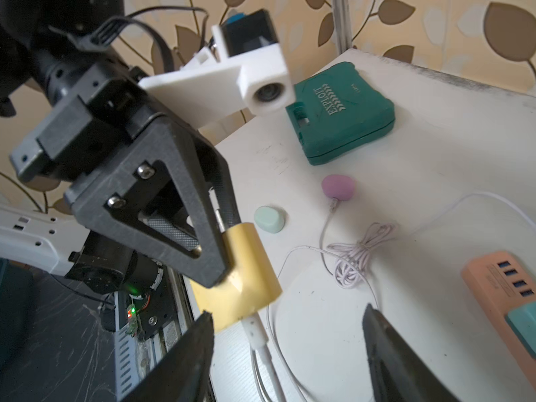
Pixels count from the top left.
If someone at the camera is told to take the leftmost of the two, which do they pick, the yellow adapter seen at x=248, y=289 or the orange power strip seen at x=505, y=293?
The yellow adapter.
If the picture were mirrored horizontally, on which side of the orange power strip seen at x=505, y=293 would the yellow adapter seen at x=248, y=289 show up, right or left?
Right.
